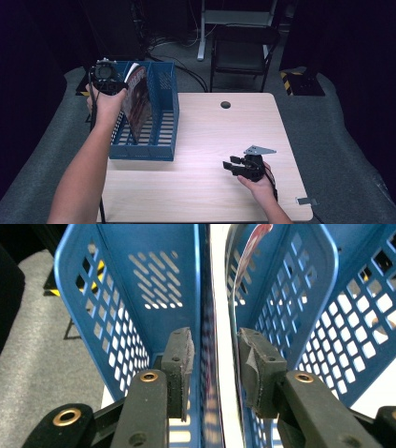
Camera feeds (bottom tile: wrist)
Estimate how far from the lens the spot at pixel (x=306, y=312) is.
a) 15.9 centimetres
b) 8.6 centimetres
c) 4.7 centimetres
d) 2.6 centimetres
a
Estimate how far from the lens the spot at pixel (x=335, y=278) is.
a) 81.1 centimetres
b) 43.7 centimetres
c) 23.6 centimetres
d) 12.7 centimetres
d
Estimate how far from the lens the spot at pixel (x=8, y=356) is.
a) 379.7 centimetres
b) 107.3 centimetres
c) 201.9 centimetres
b
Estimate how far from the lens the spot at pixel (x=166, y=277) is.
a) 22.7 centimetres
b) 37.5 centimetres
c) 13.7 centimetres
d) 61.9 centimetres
a
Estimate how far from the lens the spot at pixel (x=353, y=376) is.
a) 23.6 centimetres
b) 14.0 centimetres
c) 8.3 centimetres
a
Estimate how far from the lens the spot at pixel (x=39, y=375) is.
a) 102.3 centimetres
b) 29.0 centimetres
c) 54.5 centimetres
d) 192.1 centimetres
a
